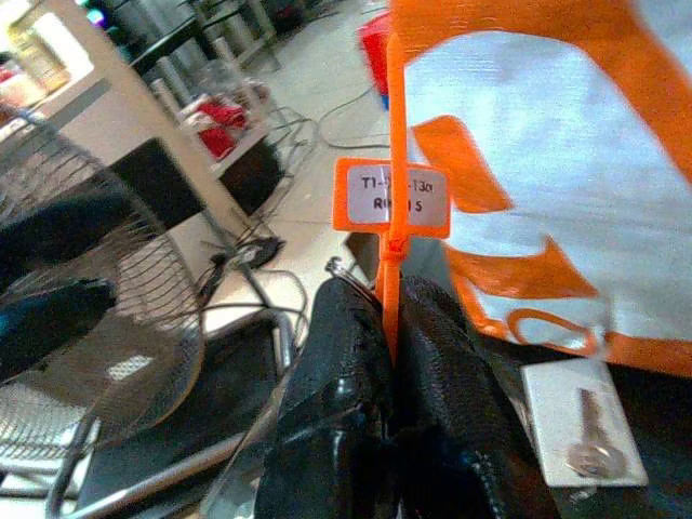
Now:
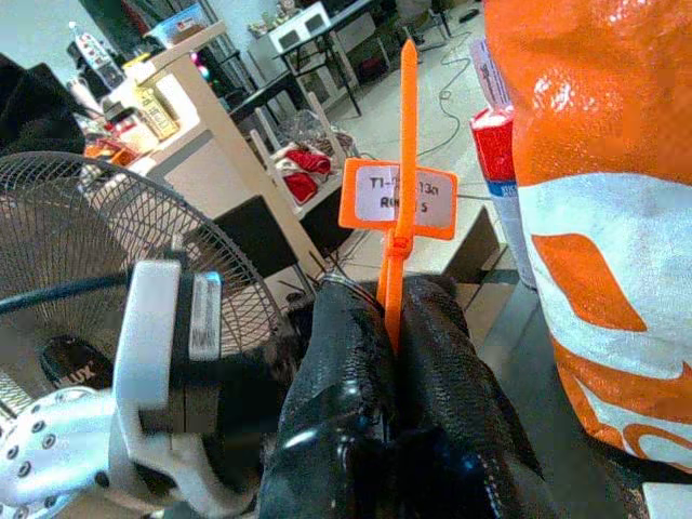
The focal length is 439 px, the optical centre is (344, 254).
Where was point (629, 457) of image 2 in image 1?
[512, 346]
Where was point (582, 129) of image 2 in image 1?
out of view
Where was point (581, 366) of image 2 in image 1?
[465, 262]
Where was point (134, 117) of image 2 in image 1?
[13, 63]
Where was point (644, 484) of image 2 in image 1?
[525, 367]
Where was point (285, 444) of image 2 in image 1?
on the gripper
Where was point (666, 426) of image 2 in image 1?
[538, 305]
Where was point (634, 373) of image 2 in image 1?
[507, 256]
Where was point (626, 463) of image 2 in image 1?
[512, 353]
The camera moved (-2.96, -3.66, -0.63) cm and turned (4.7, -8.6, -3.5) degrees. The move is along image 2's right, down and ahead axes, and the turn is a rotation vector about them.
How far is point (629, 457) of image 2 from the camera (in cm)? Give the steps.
In image 1: (512, 346)
Lens distortion: small
Corrected for the turn = (512, 346) rotated by (-4.7, 8.6, 3.5) degrees = (590, 406)
Disparity in y = 406 − 457 = -51 px
Pixels from centre = 406 − 254 = 152 px
Depth = (focal length × move down − pixels from centre × move ahead) / disparity = (439 × (-3.66) − 152 × (-0.63)) / (-51) = (-1606.74 − (-95.76)) / (-51) = -1510.98 / (-51) = 29.6 cm
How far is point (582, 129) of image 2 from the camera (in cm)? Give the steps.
In image 1: out of view, so can't triangulate
Depth ≈ 17.9 cm
